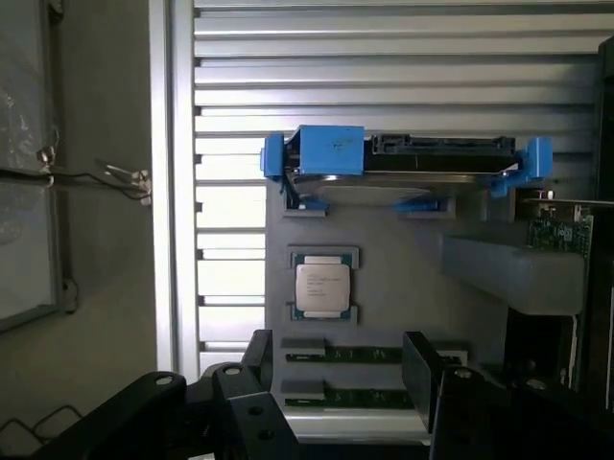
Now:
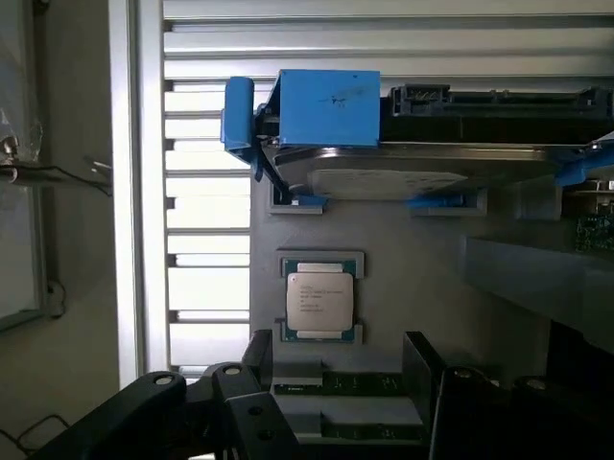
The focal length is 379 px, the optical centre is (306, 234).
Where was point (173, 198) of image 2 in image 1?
[201, 203]
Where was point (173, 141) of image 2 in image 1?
[201, 156]
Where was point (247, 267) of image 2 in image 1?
[263, 260]
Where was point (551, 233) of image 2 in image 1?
[510, 232]
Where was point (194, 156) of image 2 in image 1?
[218, 168]
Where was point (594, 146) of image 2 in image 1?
[504, 173]
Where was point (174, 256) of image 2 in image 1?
[201, 251]
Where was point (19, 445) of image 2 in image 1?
[35, 434]
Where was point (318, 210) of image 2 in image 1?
[321, 213]
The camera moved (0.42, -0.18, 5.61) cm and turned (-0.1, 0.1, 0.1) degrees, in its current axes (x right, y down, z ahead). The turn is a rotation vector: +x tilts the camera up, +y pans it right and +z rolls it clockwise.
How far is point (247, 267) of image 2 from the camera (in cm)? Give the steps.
Match in image 1: (263, 260)
Lens distortion: small
Without the rotation = (263, 260) rotated by (0.1, -0.1, -0.1) degrees = (262, 259)
Disparity in x = 262 - 247 = 15 px
Pixels from centre = 262 - 306 = -44 px
Depth = (focal length * move right - pixels from centre * move ahead) / disparity = (379 * 0.42 - (-44) * 5.61) / 15 = (159.18 - (-246.84)) / 15 = 406.02 / 15 = 27.1 cm
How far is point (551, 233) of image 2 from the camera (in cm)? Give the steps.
Match in image 1: (510, 232)
Lens distortion: small
Without the rotation = (510, 232) rotated by (0.1, -0.1, -0.1) degrees = (509, 231)
Disparity in x = 509 - 551 = -42 px
Pixels from centre = 509 - 306 = 203 px
Depth = (focal length * move right - pixels from centre * move ahead) / disparity = (379 * 0.42 - 203 * 5.61) / (-42) = (159.18 - 1138.83) / (-42) = -979.65 / (-42) = 23.3 cm
